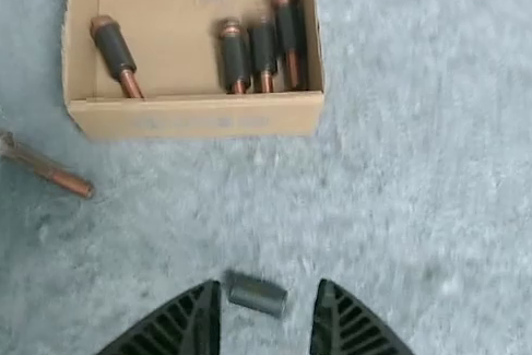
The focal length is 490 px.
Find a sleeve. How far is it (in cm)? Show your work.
Location: (256, 296)
Edges: (221, 282), (284, 303)
Size in the image = sqrt((284 - 221)^2 + (303 - 282)^2) = 66 px
True size: about 4.2 cm
Depth = focal length * true size / size in the image = 490 * 4.2 / 66 = 31.2 cm
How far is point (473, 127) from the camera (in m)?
0.345
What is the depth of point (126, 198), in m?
0.324
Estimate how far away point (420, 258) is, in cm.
31.9
